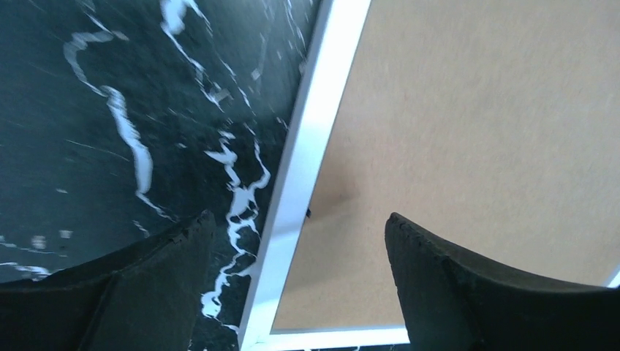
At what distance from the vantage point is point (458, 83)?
0.16 m

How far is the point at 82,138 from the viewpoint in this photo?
13.3 centimetres

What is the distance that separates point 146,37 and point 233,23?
35 mm

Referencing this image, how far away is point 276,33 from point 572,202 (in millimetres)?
243

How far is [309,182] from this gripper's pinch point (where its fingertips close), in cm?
1.9

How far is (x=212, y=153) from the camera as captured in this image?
15.1cm

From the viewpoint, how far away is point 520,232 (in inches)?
9.01

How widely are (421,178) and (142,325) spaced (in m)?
0.15

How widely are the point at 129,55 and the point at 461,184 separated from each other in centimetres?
18.6

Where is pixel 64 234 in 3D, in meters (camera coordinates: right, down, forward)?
(-0.113, 0.026, 0.148)

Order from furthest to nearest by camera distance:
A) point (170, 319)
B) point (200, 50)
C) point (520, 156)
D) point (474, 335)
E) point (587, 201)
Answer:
point (587, 201) > point (520, 156) > point (200, 50) > point (170, 319) > point (474, 335)

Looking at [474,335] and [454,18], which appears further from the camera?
[454,18]

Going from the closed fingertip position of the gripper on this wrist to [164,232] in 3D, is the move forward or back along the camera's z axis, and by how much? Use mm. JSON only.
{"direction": "back", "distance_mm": 39}

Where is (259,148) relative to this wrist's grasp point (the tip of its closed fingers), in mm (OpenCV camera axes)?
(-19, -32, 7)

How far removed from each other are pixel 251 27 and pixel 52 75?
8.0cm

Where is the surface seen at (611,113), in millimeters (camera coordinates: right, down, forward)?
(197, -42, 200)

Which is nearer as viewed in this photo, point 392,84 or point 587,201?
point 392,84

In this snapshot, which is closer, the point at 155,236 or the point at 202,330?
the point at 155,236

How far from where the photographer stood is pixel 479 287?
7.0 cm

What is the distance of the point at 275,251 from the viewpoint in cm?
17.1

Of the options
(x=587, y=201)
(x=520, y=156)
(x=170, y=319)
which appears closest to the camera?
(x=170, y=319)

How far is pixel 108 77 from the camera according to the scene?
0.414 feet

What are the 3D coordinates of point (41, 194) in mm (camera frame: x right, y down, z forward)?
(-116, 7, 137)

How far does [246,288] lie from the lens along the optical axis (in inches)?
7.52

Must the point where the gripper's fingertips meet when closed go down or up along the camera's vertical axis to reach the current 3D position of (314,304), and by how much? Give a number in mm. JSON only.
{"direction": "down", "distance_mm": 61}

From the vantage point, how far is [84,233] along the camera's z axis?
15.0 centimetres

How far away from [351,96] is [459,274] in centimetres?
9.5
